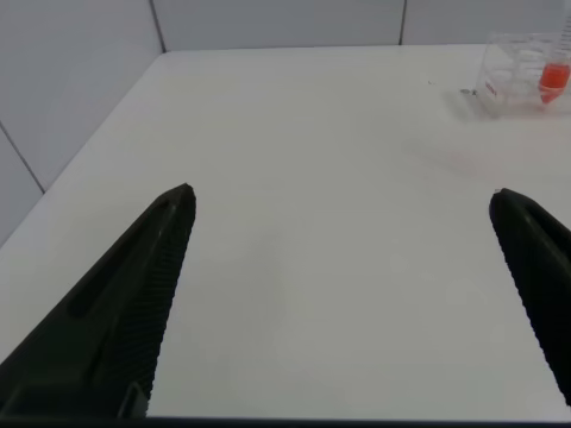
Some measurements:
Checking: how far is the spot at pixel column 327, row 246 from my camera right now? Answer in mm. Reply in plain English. Along the camera's viewing axis, the spot at pixel column 327, row 246 is 309 mm out.
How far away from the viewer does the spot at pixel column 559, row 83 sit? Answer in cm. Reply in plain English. The depth of the spot at pixel column 559, row 83 is 41.3 cm.
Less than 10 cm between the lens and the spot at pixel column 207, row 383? no
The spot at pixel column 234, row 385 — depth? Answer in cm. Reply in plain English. The spot at pixel column 234, row 385 appears at a camera distance of 23.4 cm.
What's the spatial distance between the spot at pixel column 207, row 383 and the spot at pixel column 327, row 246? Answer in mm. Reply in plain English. The 3D distance between the spot at pixel column 207, row 383 and the spot at pixel column 327, row 246 comes to 133 mm.
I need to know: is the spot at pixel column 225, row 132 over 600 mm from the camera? no
